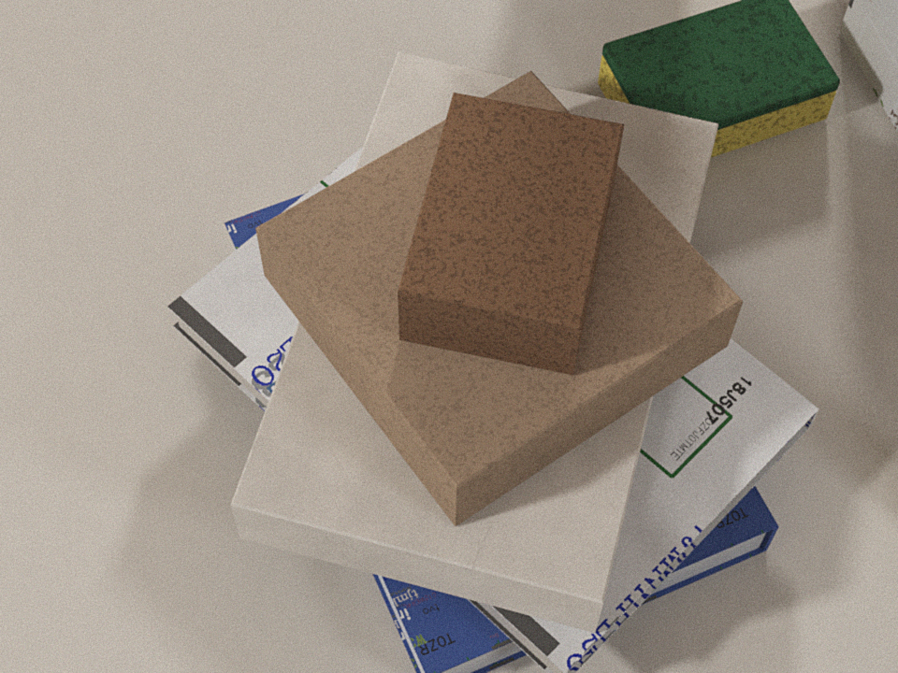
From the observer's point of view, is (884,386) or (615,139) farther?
(884,386)

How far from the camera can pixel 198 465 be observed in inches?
23.69

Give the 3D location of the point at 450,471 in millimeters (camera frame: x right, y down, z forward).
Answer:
(0, 42, 488)

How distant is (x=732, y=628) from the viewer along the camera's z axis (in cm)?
57.3

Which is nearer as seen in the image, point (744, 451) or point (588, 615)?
point (588, 615)

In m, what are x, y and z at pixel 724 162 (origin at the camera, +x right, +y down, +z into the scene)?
(0.117, -0.074, 0.671)

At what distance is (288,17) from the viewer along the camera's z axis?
2.319ft

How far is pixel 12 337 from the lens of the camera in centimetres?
62.8

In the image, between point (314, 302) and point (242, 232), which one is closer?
point (314, 302)

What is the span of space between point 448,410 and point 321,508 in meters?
0.056

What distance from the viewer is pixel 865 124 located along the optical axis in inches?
26.82

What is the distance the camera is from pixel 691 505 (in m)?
0.552

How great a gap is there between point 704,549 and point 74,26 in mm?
363

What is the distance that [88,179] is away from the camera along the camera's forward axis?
664 millimetres

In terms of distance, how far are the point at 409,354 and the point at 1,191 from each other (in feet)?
0.794

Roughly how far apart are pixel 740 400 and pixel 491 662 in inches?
5.11

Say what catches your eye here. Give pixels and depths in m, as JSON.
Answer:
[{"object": "sponge", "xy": [726, 71], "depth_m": 0.661}]

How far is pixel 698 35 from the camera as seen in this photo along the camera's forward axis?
26.36 inches
